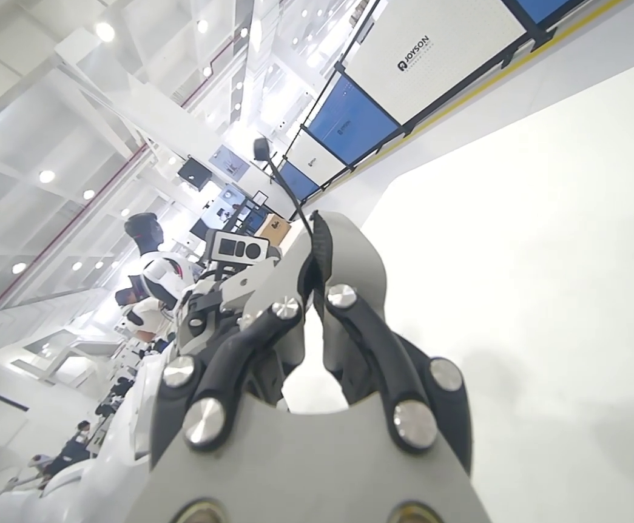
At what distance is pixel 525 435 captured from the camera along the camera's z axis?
0.205m

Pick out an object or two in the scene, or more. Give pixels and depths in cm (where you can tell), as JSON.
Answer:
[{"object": "zip tie", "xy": [290, 196]}, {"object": "bolts", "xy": [341, 296], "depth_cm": 9.0}]

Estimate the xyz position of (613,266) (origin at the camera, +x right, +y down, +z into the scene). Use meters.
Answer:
(0.234, 0.003, 0.201)

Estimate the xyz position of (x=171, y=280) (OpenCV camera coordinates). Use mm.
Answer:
(-777, 86, 1528)

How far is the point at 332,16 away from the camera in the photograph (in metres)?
5.050

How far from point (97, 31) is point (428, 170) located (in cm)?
464.2

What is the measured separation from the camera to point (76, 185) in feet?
15.573

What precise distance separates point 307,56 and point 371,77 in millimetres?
3648

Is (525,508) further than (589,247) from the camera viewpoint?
No

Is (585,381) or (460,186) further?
(460,186)

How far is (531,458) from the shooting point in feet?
0.642

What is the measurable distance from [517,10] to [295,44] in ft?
16.198

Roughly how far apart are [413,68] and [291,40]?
13.863ft

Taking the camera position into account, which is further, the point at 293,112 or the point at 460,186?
the point at 293,112

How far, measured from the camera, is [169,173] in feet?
17.645

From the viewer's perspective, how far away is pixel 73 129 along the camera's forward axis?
13.363 ft

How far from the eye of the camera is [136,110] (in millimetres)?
3619

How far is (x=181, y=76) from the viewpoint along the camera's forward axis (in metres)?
4.458
